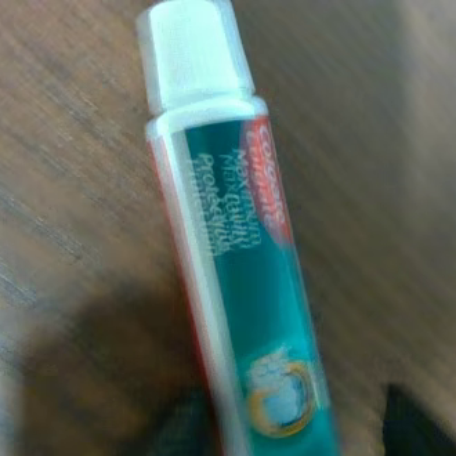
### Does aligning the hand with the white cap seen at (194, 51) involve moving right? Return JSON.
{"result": false}

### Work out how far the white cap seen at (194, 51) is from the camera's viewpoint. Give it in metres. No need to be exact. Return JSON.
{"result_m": 0.09}

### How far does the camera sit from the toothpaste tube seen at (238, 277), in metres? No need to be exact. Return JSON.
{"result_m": 0.08}

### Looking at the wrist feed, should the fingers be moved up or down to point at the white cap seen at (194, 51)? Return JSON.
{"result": "up"}

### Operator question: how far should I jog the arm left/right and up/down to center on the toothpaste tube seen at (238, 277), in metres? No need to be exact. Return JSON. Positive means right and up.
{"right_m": -0.01, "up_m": 0.03}

